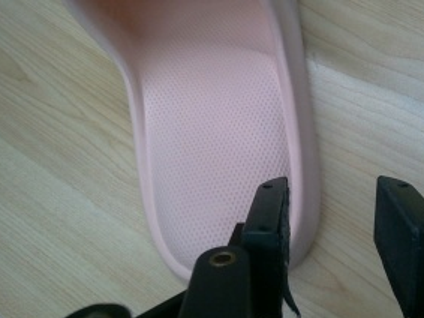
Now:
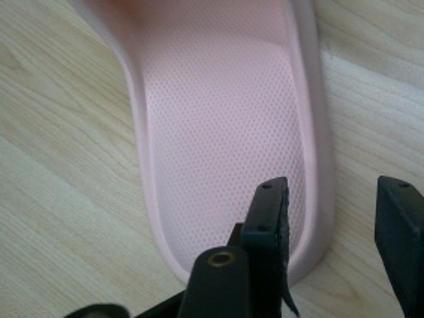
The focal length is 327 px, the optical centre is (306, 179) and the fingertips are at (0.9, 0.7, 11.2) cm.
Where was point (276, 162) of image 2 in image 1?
[265, 163]
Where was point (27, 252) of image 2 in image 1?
[31, 252]
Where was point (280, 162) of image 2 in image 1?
[269, 163]
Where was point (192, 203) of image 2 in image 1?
[188, 203]
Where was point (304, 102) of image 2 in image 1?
[290, 106]
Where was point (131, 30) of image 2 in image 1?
[130, 41]
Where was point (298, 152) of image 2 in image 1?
[285, 152]
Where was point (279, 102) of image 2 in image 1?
[266, 107]
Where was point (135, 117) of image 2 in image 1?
[134, 122]
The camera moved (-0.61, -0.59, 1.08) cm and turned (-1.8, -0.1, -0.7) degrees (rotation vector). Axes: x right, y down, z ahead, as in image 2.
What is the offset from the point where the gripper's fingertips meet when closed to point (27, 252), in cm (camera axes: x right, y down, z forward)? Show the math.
Same point in image 1: (31, 252)
Lens distortion: small
With the camera's turn undone = (31, 252) rotated by (1.8, 0.1, 0.7) degrees = (33, 238)
Shift in y = 238 - 252 = -14 px
Pixels from centre = 238 - 179 = 59 px
Depth = (focal length * move down - pixels from centre * move ahead) / shift = (327 * (-0.59) - 59 * 1.08) / (-14) = (-192.93 - 63.72) / (-14) = -256.65 / (-14) = 18.3 cm
Right of the camera ~ -15.8 cm
Down from the camera ~ 4.2 cm
From the fingertips = (right, down, depth) - fingertips = (-15.8, 4.2, 18.3) - (0.9, 0.7, 11.2) = (-16.7, 3.5, 7.1) cm
Between the fingers? no
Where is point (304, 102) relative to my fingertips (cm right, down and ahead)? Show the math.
Same point in image 1: (290, 106)
Lens distortion: small
With the camera's turn undone = (290, 106) rotated by (1.8, 0.1, 0.7) degrees = (291, 95)
Shift in x = 291 - 304 = -13 px
Pixels from centre = 291 - 306 = -15 px
Depth = (focal length * move right - pixels from centre * move ahead) / shift = (327 * (-0.61) - (-15) * 1.08) / (-13) = (-199.47 - (-16.2)) / (-13) = -183.27 / (-13) = 14.1 cm
Right of the camera = (x - centre x) * depth / focal length = (304 - 306) * 14.1 / 327 = -0.1 cm
Down from the camera = (y - centre y) * depth / focal length = (102 - 179) * 14.1 / 327 = -3.3 cm
From the fingertips = (right, down, depth) - fingertips = (-0.1, -3.3, 14.1) - (0.9, 0.7, 11.2) = (-1.0, -4.0, 2.9) cm
Between the fingers? no
